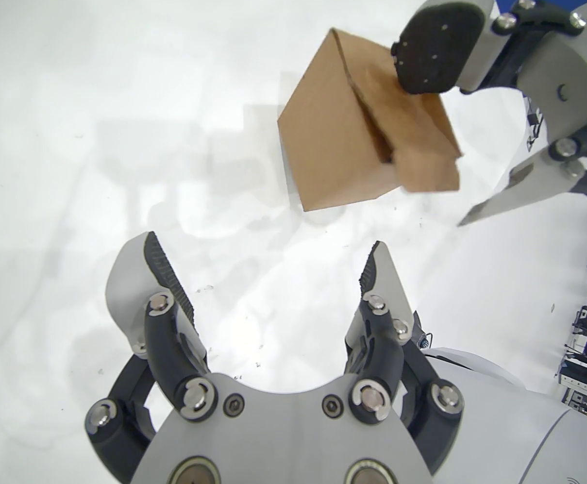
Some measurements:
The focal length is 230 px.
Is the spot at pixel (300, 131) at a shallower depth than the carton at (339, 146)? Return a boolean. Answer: False
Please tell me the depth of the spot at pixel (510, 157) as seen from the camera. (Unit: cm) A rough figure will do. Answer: 41 centimetres.
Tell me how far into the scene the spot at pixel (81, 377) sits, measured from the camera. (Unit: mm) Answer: 145 millimetres.
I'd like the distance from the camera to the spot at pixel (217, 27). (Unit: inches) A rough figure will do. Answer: 6 inches.
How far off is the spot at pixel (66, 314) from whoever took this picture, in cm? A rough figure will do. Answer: 14 centimetres.
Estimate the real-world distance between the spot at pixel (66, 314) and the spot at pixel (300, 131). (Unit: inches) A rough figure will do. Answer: 8 inches.
